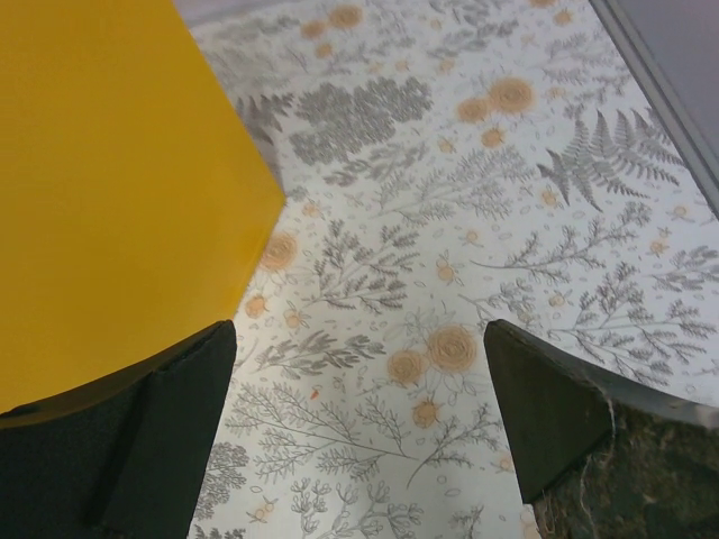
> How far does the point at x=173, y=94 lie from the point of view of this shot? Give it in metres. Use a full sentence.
The z-distance from the camera to the point at x=173, y=94 is 0.254 m.
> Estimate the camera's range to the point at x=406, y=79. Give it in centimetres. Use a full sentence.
Measured from the camera, the point at x=406, y=79 is 46.5 cm away.
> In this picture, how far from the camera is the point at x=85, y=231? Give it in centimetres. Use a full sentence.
Seen from the camera, the point at x=85, y=231 lies at a depth of 22.3 cm.
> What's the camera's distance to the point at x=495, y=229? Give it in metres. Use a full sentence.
From where the picture was taken, the point at x=495, y=229 is about 0.389 m away.
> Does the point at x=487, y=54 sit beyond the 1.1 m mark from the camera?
No
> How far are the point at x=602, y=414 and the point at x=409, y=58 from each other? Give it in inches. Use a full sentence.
The actual distance between the point at x=602, y=414 and the point at x=409, y=58 is close to 18.7 in.
